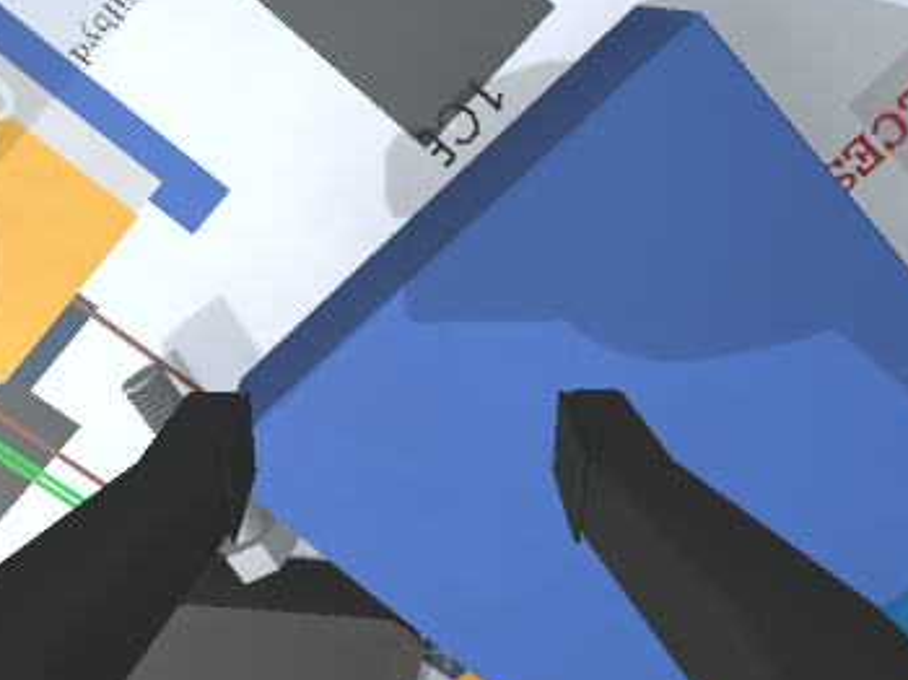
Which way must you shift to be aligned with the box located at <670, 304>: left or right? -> right
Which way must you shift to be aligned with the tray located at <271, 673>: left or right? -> left
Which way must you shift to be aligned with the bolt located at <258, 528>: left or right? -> left
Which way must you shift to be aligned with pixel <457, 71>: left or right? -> right
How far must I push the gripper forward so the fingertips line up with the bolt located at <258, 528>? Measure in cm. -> 8.2 cm
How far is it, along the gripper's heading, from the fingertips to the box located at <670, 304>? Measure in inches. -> 2.2 in
